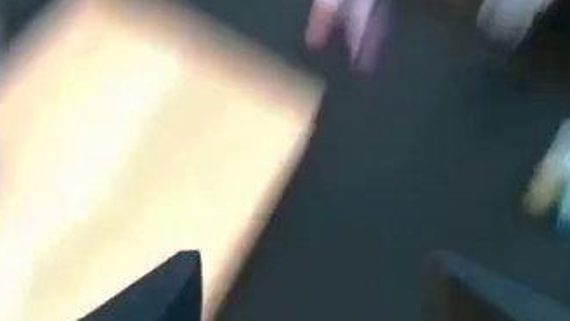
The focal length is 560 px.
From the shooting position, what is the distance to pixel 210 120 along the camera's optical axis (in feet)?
1.308

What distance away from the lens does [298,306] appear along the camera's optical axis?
15.52 inches

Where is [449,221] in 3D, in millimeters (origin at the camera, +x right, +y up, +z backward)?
(133, -49, -461)

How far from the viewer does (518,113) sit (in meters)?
0.534

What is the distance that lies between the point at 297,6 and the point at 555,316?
19.06 inches

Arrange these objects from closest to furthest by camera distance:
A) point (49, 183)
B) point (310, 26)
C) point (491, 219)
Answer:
point (49, 183)
point (491, 219)
point (310, 26)

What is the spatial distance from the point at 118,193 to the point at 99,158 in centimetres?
2.8

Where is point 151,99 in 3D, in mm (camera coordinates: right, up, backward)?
(-95, 43, -394)

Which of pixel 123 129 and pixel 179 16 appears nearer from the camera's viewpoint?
pixel 123 129

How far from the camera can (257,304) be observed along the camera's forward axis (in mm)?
387

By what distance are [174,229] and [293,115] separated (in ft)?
0.415

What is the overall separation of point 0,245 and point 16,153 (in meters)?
0.061

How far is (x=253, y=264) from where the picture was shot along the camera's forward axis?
400mm

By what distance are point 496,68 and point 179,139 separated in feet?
1.097

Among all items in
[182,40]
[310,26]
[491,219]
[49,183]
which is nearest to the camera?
[49,183]

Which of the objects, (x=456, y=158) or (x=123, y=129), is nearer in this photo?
(x=123, y=129)

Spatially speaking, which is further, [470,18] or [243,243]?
[470,18]

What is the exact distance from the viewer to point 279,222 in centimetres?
42.2

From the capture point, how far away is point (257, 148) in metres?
0.398

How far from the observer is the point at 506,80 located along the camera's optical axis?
1.809 feet

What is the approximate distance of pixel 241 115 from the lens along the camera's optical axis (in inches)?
16.03

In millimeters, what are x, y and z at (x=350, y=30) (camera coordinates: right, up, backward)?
(60, 121, -530)

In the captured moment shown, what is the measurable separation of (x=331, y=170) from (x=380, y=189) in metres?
0.042
